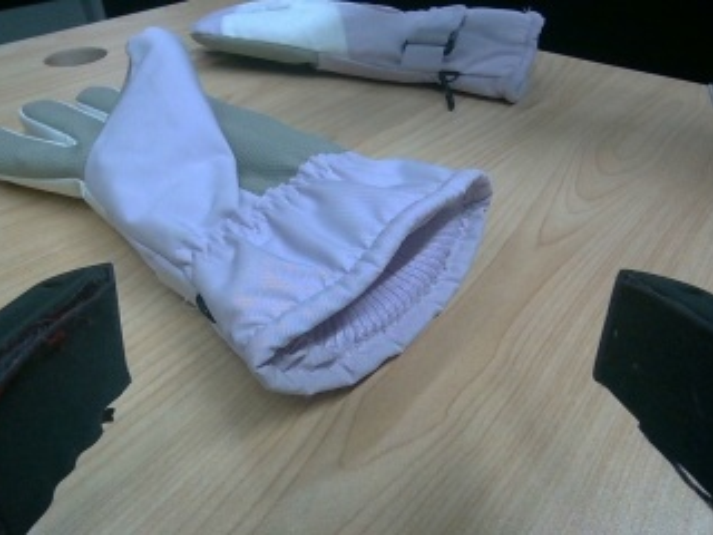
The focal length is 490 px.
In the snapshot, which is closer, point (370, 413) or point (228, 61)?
point (370, 413)

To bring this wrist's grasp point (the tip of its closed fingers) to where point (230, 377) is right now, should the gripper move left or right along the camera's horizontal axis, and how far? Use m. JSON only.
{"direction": "left", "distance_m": 0.040}

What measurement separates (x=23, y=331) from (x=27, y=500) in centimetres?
2.3

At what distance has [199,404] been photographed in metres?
0.143

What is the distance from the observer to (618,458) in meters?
0.138

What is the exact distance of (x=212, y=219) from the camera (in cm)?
16.1

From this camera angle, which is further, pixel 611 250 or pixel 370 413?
pixel 611 250

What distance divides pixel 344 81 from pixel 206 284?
249 millimetres

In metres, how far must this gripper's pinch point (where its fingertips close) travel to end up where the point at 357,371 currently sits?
0.042

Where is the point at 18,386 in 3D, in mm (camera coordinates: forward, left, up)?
(60, 45, -16)

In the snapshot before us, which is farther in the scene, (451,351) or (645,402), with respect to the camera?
(451,351)

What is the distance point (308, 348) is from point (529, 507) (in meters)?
0.070

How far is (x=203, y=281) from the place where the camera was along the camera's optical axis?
0.467 ft

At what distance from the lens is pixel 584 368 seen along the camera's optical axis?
0.161 metres

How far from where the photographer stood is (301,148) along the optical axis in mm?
201

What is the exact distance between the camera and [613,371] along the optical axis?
0.087 m

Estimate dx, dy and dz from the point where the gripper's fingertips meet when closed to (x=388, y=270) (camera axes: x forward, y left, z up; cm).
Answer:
(4.8, -1.1, 0.6)

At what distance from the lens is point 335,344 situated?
5.77 inches

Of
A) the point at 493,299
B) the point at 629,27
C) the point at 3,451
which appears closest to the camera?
the point at 3,451

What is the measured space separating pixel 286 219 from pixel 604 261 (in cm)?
13.1

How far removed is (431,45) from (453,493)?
279mm

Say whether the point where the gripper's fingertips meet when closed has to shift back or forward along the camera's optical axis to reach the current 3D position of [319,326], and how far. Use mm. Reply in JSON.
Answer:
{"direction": "forward", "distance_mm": 31}

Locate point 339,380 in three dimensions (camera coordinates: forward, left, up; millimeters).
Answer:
(144, 5, -33)

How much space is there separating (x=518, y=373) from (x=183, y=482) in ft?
0.345

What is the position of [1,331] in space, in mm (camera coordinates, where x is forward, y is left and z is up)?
(63, 50, -9)

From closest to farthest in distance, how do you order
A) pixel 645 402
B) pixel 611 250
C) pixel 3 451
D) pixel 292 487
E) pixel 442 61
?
pixel 3 451 < pixel 645 402 < pixel 292 487 < pixel 611 250 < pixel 442 61

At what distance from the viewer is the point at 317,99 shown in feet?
1.052
